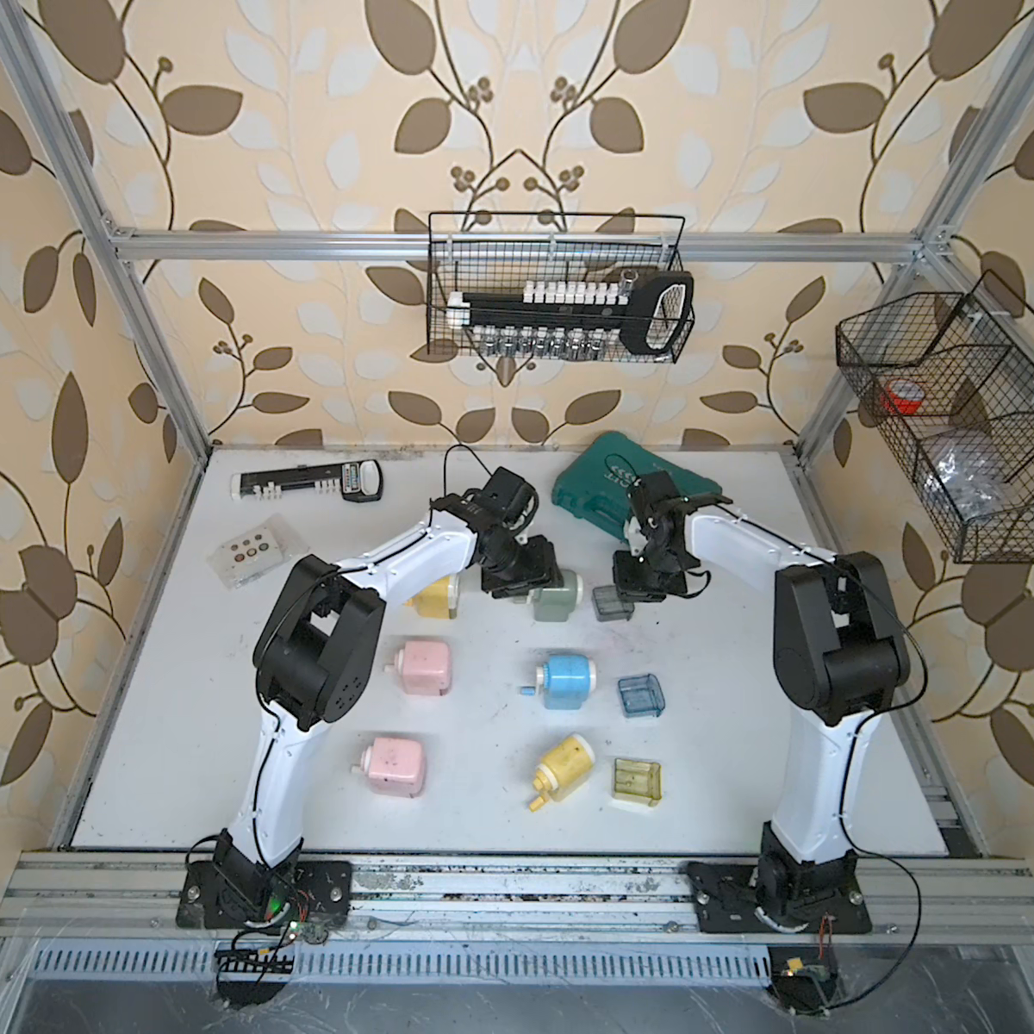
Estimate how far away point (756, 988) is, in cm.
70.0
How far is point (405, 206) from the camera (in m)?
0.906
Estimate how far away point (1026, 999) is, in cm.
70.4
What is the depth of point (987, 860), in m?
0.830
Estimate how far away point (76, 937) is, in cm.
73.4
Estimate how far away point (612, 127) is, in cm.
82.1
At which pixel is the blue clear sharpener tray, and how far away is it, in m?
(642, 696), 0.920 m
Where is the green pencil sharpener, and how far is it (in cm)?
(552, 605), 95.6 cm
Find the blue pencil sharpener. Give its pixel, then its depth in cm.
(563, 681), 85.0 cm
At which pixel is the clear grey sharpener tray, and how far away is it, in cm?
(609, 609), 100.0 cm
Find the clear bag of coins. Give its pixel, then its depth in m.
(273, 542), 1.058 m
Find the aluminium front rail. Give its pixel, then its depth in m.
(75, 900), 0.764 m
